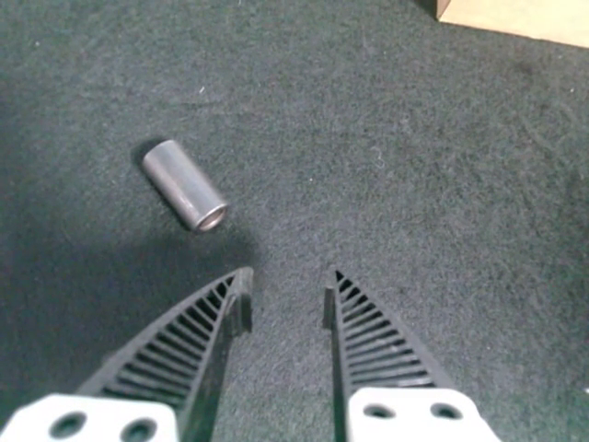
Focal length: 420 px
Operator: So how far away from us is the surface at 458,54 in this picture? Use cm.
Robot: 19.0
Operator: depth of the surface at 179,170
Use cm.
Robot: 14.7
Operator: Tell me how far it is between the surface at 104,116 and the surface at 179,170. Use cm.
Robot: 4.5
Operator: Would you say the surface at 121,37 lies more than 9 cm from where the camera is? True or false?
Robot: true
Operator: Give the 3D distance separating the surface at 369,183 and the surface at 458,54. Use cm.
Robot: 7.8
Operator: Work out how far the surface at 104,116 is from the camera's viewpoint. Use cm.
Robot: 16.5
